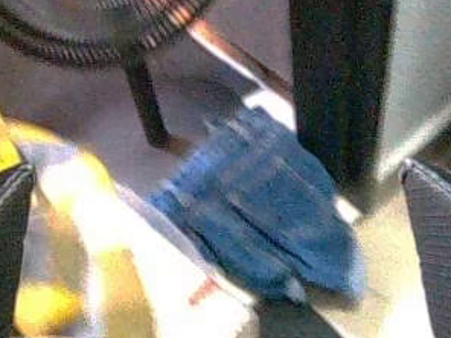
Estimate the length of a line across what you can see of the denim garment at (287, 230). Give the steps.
Physical span ≈ 31.0 cm
Edges: (198, 146), (359, 298)
Span in the image = √((359 - 198)² + (298 - 146)²) = 221 px
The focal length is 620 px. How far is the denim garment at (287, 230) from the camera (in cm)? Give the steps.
Distance from the camera = focal length × physical span / span in the image = 620 × 31.0 / 221 = 87.0 cm
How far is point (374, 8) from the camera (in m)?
0.638
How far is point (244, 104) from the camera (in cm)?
106.5
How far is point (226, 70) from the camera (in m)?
1.133
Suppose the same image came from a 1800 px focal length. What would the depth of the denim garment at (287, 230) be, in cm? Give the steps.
Distance from the camera = focal length × physical span / span in the image = 1800 × 31.0 / 221 = 252.5 cm
